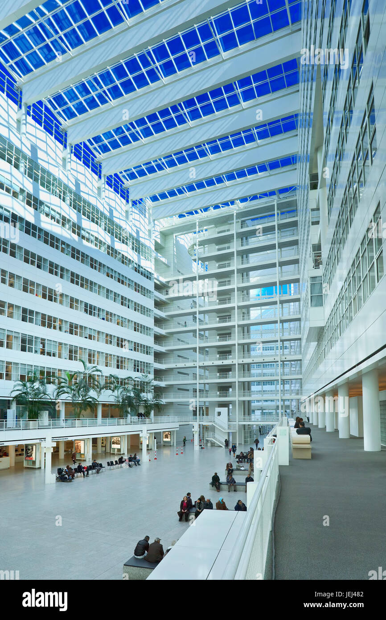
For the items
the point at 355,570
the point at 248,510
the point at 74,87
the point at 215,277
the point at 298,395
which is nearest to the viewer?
the point at 248,510

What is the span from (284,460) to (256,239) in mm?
51057

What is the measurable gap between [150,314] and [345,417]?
38.1 meters

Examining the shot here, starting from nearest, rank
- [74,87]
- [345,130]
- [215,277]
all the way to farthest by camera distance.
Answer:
1. [345,130]
2. [74,87]
3. [215,277]

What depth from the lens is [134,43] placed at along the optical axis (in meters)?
29.4

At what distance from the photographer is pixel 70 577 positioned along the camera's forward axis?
11.6 m

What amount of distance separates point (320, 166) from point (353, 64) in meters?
15.1

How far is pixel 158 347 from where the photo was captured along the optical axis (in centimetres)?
5897

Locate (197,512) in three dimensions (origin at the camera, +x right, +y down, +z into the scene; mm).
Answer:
(166, 7945, 16734)

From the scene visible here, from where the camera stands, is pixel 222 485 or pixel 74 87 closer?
pixel 222 485

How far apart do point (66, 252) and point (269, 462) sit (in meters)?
37.1

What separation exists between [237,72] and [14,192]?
1955cm

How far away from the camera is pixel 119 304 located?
49.8 m

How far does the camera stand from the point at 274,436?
52.1ft

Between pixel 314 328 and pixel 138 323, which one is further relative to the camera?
pixel 138 323

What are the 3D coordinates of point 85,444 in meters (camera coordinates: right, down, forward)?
(-9.15, 11.42, 36.19)

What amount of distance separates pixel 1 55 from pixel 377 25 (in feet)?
107

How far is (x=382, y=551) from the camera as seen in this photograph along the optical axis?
5.14 metres

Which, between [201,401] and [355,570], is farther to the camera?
[201,401]

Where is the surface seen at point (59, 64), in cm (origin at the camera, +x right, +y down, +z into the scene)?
(-1014, -1853, 3222)

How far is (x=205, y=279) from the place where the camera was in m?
61.1

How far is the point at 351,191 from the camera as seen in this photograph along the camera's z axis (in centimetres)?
1364

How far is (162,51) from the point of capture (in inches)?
1281
